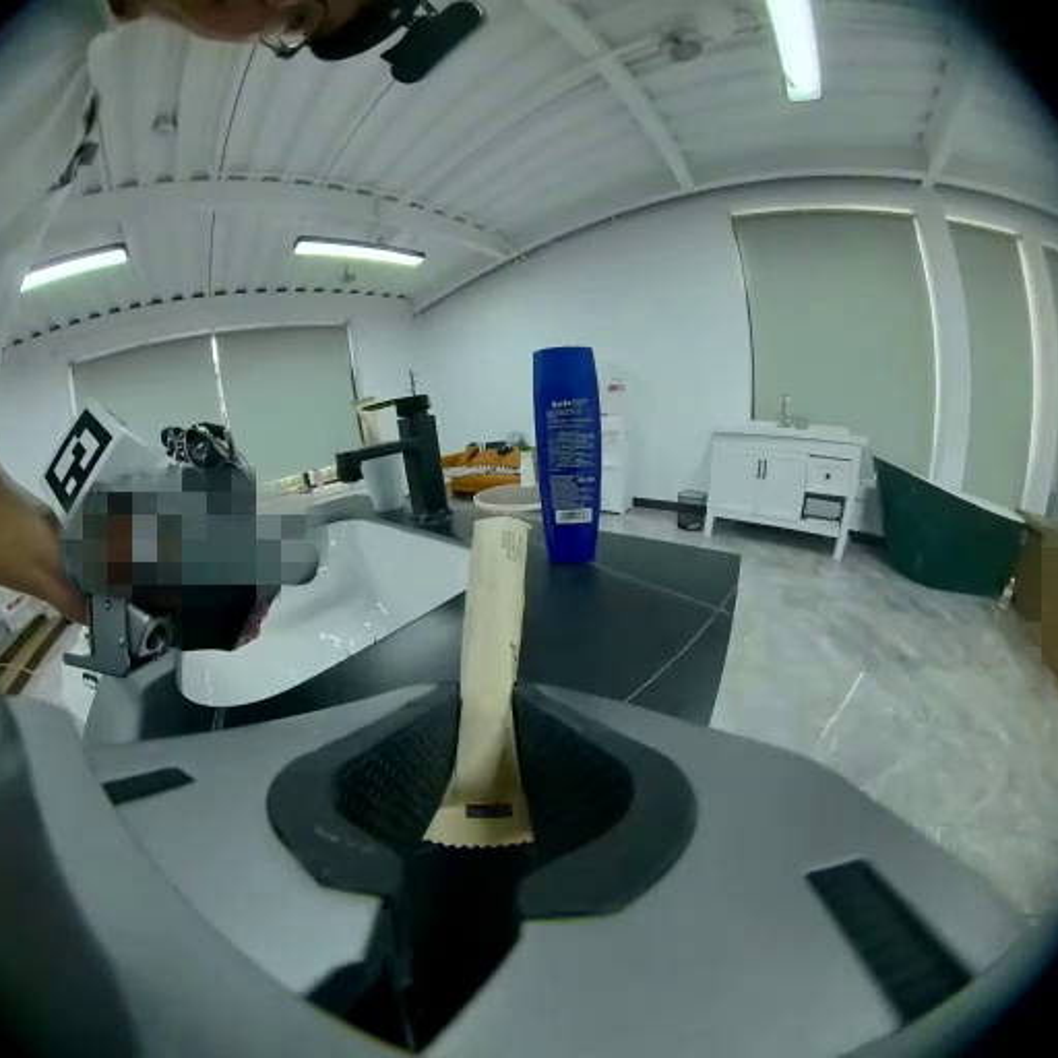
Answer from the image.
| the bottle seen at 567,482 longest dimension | 18 cm |
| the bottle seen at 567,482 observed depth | 25 cm |
